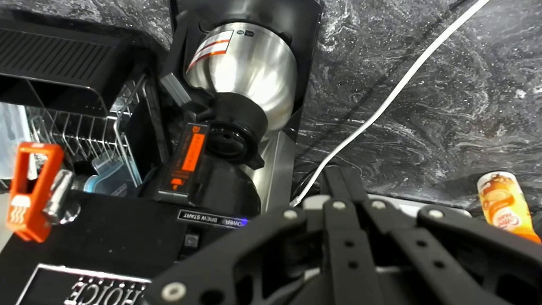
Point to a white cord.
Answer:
(384, 104)

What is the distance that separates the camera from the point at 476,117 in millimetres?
622

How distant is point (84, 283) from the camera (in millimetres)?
237

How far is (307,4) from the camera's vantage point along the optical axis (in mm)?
490

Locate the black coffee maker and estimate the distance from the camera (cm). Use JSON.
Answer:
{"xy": [119, 238], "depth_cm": 26.1}

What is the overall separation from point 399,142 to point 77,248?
605 millimetres

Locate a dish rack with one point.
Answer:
[86, 128]

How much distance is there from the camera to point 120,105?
540 millimetres

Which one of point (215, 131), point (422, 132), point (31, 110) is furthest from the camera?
point (422, 132)

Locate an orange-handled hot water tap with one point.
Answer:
(31, 191)

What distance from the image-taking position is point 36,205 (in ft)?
0.731

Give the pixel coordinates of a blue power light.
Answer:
(245, 222)

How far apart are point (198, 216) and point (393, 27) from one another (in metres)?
0.405

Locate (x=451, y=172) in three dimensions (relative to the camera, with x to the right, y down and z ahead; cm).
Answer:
(39.0, 4.3, 75.0)

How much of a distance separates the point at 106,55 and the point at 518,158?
2.520 feet

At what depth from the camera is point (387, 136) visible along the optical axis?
2.261 feet

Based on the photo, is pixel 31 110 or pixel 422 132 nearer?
pixel 31 110

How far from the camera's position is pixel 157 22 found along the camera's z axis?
21.78 inches

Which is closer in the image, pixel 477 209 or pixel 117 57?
pixel 117 57

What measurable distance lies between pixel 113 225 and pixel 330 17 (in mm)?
410

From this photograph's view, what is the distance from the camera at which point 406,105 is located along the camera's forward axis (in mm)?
621

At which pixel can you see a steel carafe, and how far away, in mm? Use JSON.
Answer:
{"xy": [257, 70], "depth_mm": 473}

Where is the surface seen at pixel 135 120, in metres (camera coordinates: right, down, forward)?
(-0.229, -0.054, 0.589)
